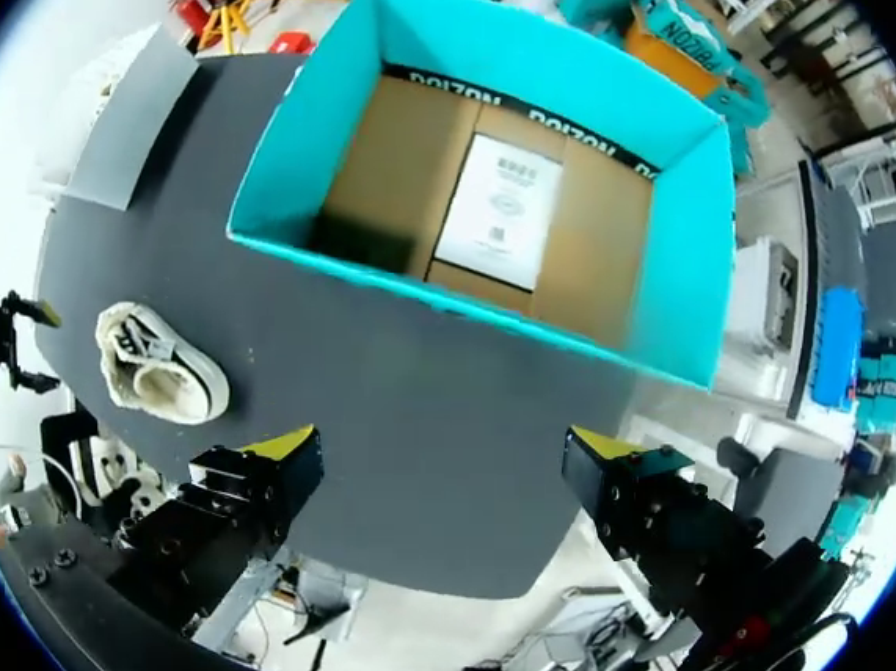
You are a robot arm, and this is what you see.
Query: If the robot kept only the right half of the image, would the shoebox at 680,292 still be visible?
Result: yes
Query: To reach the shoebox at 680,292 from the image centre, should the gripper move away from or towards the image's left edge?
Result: away from
